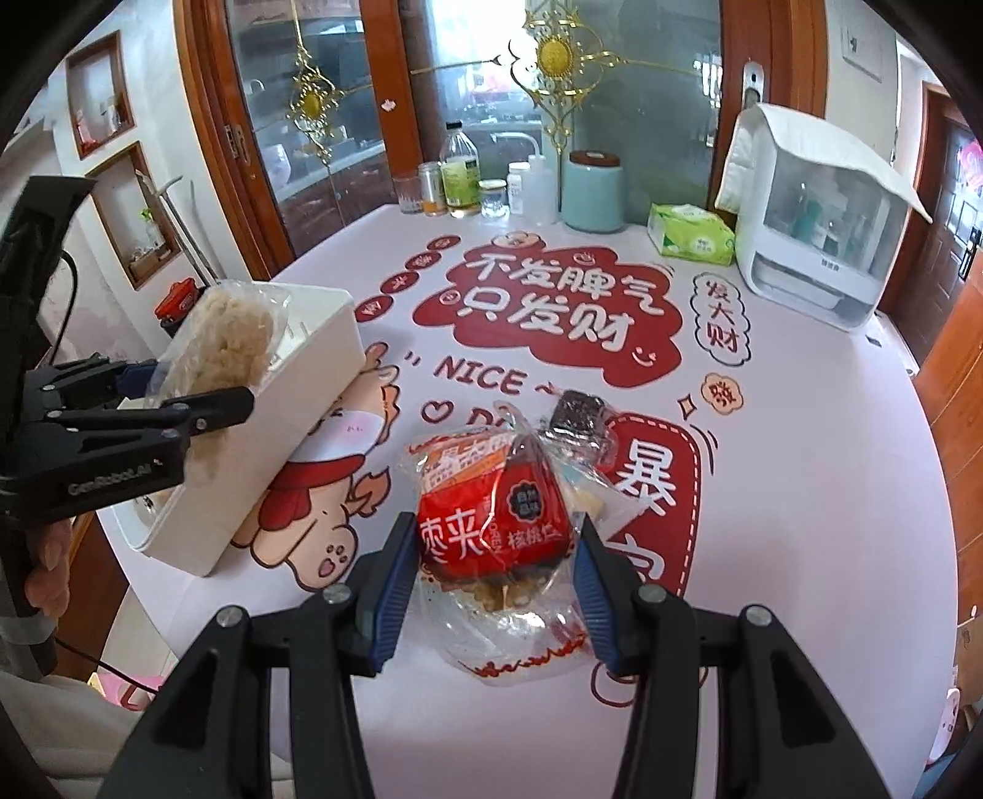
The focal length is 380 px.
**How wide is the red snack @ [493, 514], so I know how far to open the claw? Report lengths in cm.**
4.2

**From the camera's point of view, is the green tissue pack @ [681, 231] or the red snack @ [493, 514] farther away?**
green tissue pack

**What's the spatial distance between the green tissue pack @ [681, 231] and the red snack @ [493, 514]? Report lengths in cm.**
56.3

